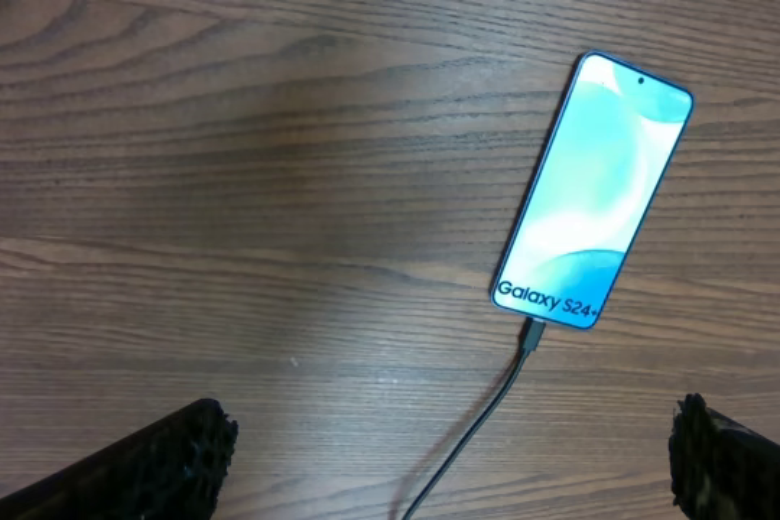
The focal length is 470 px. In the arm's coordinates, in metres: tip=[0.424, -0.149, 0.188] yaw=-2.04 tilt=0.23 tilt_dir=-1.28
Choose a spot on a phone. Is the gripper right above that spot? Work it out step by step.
Phone: pixel (594, 189)
Going straight down, the gripper lands at: (402, 220)
Offset right in the picture ≈ 0.116 m
Offset up in the picture ≈ 0.017 m
Picture right, in the arm's axes = (cos(yaw), sin(yaw)) = (cos(-2.04), sin(-2.04)) = (-0.452, -0.892)
Picture up, in the arm's axes = (-sin(yaw), cos(yaw)) = (0.892, -0.452)
Move = offset right × picture right + offset up × picture up = 0.116 × (-0.452, -0.892) + 0.017 × (0.892, -0.452) = (-0.037, -0.111) m
Goal = tip + move = (0.424, -0.149) + (-0.037, -0.111) = (0.387, -0.260) m
Distance to move = √((-0.037)² + (-0.111)²) = 0.117 m
Lined up (within 0.02 m)? 0.117 ≥ 0.02, so no
